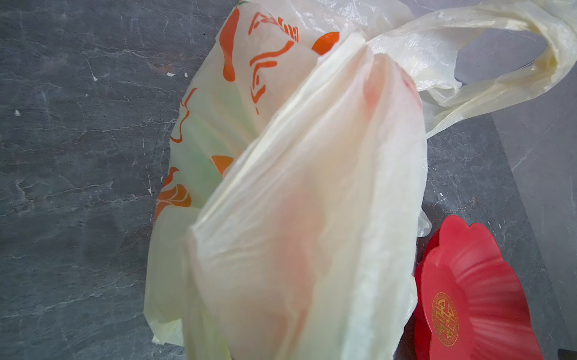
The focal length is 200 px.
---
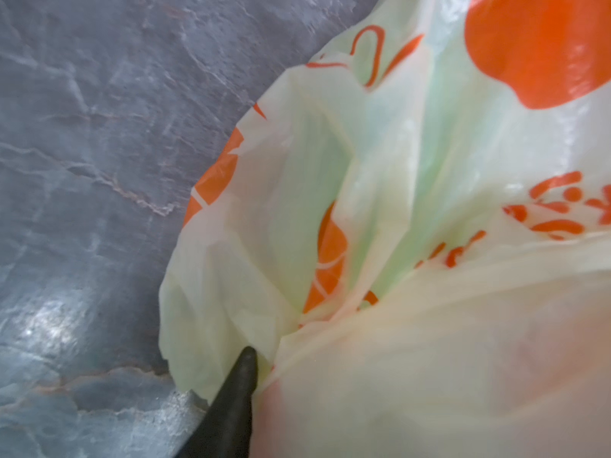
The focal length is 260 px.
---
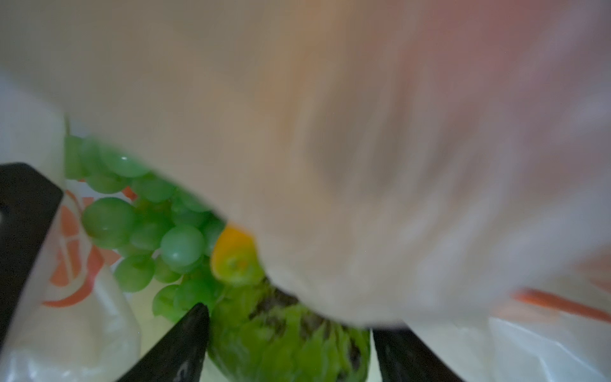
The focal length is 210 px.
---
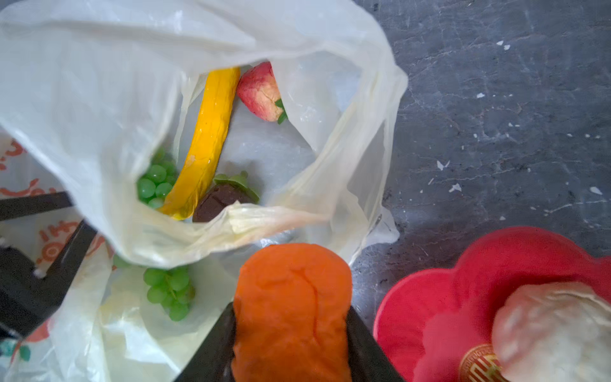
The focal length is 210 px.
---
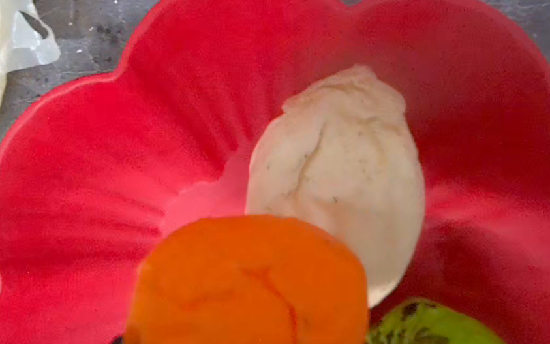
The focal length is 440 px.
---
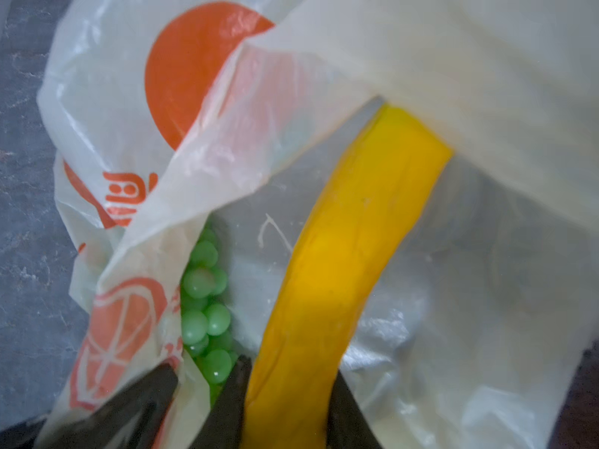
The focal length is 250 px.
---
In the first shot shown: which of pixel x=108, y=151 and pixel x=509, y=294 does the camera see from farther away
Pixel x=509, y=294

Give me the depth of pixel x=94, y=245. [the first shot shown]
14.5 centimetres

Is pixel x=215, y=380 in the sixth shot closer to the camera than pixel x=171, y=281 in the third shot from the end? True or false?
True

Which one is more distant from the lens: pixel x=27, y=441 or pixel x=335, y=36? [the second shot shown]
Pixel x=335, y=36

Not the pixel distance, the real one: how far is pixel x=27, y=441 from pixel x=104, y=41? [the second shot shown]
13.0 centimetres

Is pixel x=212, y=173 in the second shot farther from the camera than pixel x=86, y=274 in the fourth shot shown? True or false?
False

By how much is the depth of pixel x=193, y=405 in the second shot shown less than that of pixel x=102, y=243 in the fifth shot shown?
8.7 centimetres

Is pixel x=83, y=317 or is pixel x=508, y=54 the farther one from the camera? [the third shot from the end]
Pixel x=508, y=54

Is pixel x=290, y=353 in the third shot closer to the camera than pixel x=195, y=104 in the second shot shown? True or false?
True

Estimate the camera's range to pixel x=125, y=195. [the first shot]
16.1 centimetres

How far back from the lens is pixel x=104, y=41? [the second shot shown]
8.4 centimetres

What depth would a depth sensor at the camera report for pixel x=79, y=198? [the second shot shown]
8.4 centimetres

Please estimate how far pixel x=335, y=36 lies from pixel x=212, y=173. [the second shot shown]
9.0 centimetres

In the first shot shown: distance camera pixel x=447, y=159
41.8 centimetres

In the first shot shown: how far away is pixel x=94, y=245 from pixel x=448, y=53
34.1 centimetres

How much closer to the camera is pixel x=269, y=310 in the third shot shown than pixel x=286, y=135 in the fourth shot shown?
16.6 centimetres

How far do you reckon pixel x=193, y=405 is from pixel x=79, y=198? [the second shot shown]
8.8 centimetres

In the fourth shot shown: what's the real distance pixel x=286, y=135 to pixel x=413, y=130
13.4 centimetres

